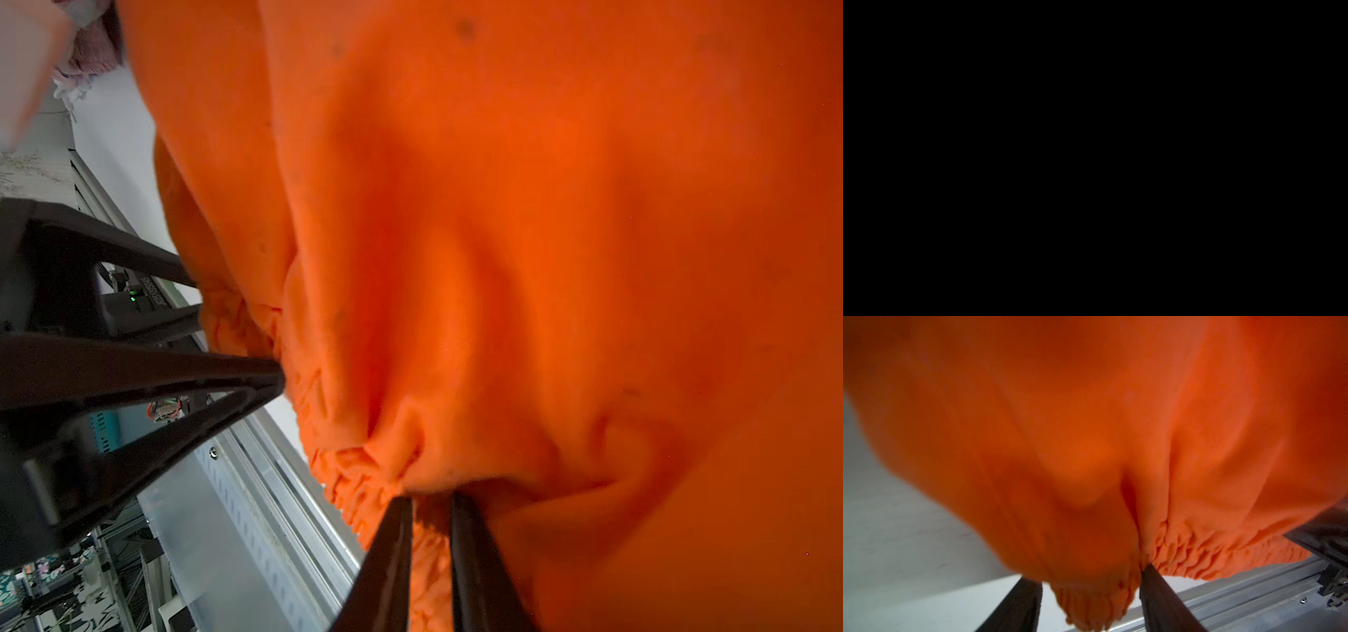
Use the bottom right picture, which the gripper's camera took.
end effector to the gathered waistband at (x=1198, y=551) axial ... 12 millimetres
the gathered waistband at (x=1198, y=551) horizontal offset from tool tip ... Right by 62 millimetres
